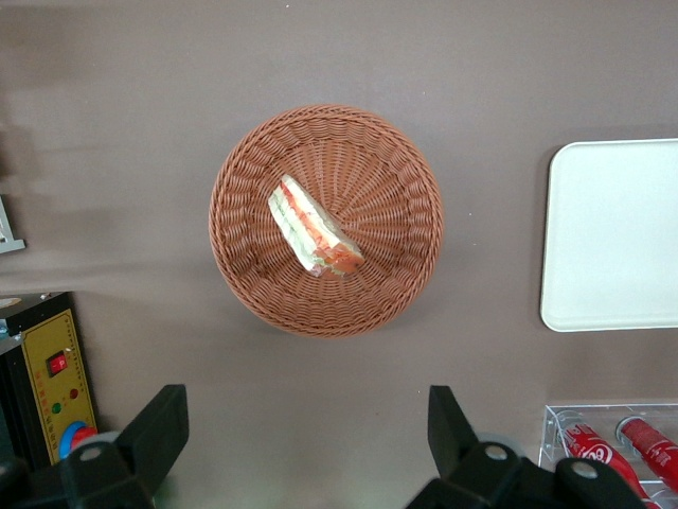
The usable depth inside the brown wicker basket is 47 mm.
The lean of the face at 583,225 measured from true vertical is 90 deg.
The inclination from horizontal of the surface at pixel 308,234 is 51 deg.
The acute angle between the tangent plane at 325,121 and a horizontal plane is 61 deg.
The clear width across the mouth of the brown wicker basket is 272 mm.
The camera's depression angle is 79 deg.
